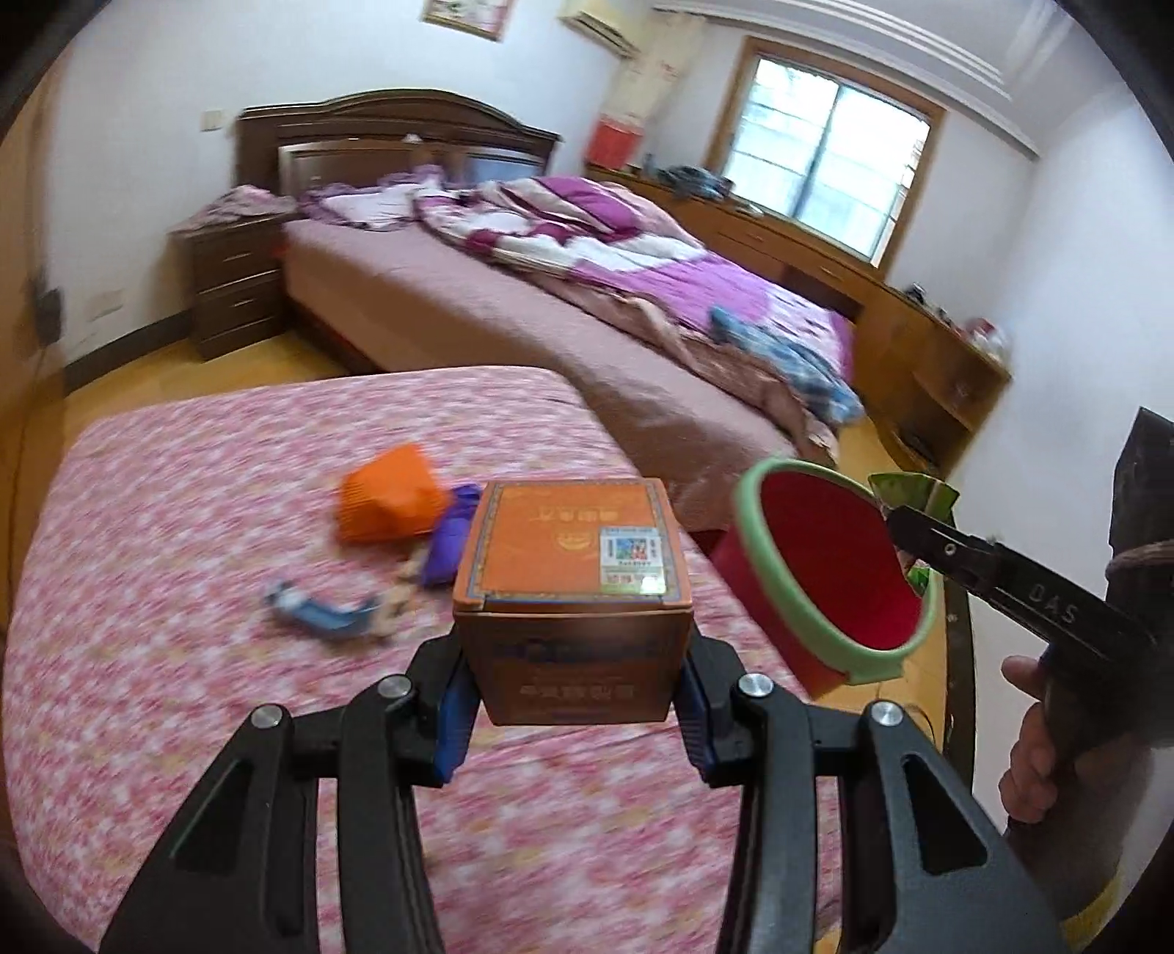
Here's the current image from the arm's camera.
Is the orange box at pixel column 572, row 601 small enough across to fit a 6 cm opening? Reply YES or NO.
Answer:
YES
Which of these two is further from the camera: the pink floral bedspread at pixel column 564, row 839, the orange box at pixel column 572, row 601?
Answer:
It would be the pink floral bedspread.
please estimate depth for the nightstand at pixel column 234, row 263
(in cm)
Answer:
It's about 113 cm away.
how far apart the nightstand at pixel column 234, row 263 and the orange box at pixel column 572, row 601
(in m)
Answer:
Estimated: 1.85 m.
